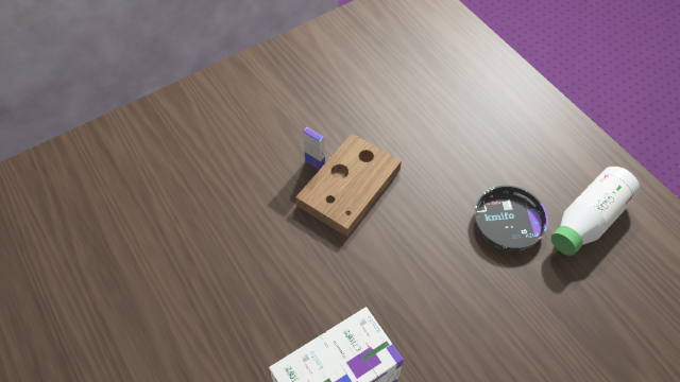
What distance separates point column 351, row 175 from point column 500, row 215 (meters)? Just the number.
0.175
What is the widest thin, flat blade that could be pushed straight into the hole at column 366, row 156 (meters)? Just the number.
0.018
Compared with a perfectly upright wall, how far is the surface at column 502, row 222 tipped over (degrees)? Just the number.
90
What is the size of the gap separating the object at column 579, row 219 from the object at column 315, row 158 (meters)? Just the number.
0.265
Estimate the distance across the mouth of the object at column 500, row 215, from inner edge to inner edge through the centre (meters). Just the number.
0.076
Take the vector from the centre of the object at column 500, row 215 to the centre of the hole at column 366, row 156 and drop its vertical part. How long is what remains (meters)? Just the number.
0.177
